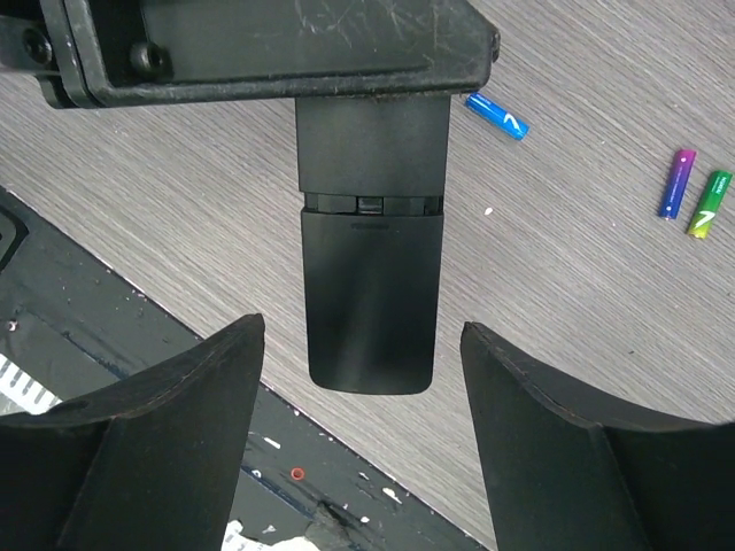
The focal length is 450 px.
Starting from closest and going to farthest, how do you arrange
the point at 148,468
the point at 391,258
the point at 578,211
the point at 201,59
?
the point at 148,468
the point at 201,59
the point at 391,258
the point at 578,211

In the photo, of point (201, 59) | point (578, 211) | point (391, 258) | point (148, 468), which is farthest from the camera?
point (578, 211)

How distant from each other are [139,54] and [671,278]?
32.1 centimetres

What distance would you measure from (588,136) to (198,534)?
297 mm

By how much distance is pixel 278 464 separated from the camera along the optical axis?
12.81 inches

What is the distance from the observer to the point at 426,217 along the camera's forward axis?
115mm

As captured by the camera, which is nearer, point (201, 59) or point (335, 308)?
point (201, 59)

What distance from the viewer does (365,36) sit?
0.093 metres

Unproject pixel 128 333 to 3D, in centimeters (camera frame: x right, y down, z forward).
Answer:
(-17.2, 4.2, 31.9)

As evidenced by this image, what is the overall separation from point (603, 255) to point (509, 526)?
0.242m

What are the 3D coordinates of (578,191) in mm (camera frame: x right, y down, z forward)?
(135, -54, 290)

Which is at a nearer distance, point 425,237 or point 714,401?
point 425,237

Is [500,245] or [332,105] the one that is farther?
[500,245]

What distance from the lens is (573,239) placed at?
0.963ft

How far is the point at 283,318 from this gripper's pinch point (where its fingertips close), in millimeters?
173

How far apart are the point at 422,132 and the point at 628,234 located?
0.242 meters

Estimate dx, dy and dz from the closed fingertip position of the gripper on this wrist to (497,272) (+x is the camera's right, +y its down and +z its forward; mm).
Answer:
(88, -20, 150)

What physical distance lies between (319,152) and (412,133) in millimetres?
23

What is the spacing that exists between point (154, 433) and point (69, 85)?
7.0 cm

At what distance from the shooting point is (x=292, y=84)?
9.5 cm

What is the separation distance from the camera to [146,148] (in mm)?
303

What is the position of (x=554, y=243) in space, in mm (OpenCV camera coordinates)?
(121, -21, 295)

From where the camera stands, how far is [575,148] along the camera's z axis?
11.28 inches

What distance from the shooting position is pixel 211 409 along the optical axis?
101 millimetres

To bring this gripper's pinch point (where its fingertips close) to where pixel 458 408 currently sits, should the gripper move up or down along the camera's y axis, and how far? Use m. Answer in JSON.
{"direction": "down", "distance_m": 0.075}

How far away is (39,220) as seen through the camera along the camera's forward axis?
0.313 metres

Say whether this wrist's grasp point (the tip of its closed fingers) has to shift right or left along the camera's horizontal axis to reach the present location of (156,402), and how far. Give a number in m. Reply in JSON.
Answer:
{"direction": "left", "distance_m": 0.034}
